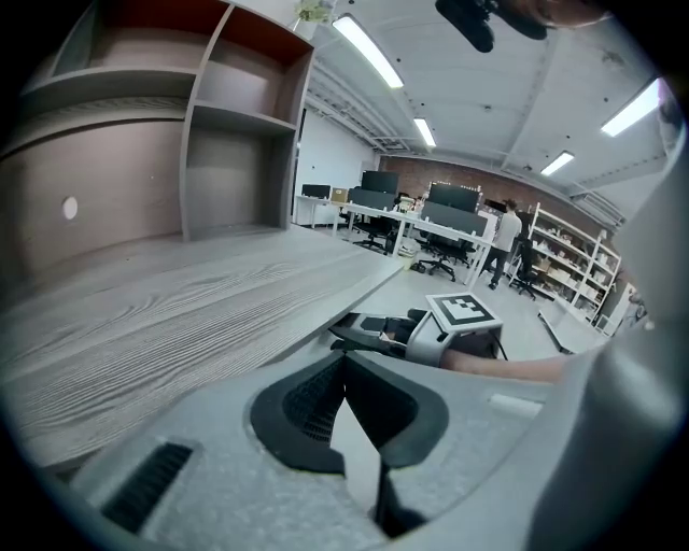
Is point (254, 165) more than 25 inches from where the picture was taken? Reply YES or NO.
NO
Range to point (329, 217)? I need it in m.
~4.239 metres
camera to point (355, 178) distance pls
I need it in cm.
~442.7 centimetres
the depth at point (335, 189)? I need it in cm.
~265.8 centimetres
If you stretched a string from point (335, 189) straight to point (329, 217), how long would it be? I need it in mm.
~1599 millimetres
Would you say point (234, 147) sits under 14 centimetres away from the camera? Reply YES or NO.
NO
